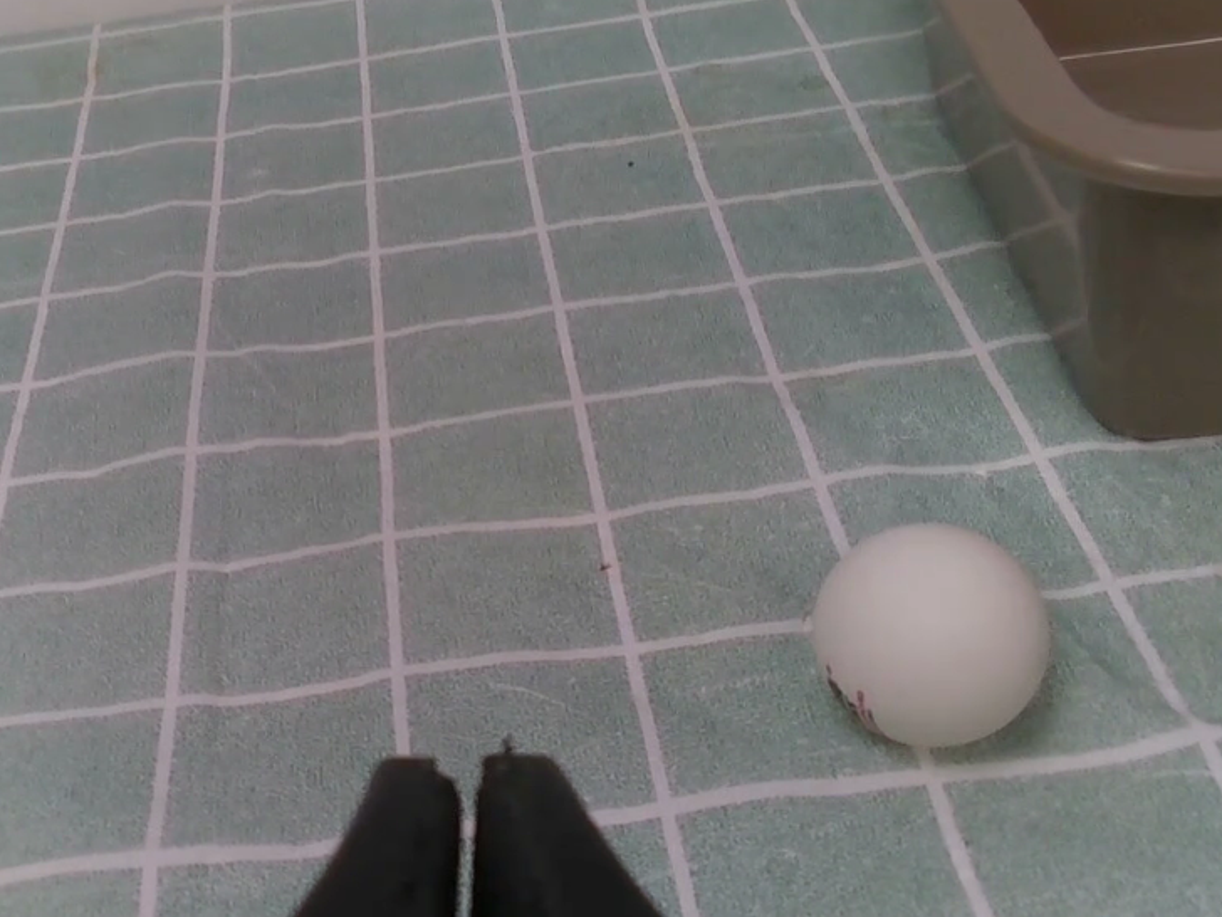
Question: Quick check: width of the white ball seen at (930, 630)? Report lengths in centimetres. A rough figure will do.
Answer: 4 centimetres

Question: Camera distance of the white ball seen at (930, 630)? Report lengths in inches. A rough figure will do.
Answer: 10 inches

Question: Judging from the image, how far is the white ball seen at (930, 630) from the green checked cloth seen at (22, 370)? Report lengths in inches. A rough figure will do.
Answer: 10 inches

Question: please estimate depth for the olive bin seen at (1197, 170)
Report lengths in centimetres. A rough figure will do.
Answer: 25 centimetres

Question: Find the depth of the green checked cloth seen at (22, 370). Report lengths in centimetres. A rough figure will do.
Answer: 40 centimetres

